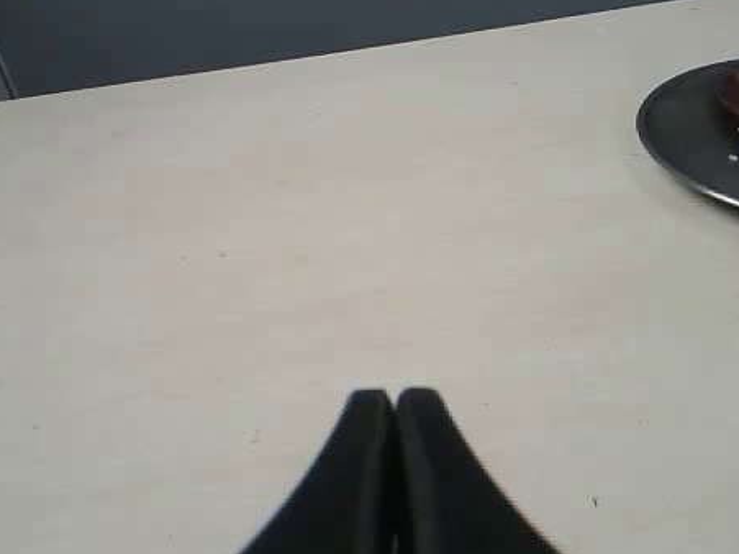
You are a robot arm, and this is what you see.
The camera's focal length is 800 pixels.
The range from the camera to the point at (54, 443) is 35.3 centimeters.
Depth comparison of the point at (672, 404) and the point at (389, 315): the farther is the point at (389, 315).
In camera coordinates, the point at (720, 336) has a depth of 35.6 centimeters.
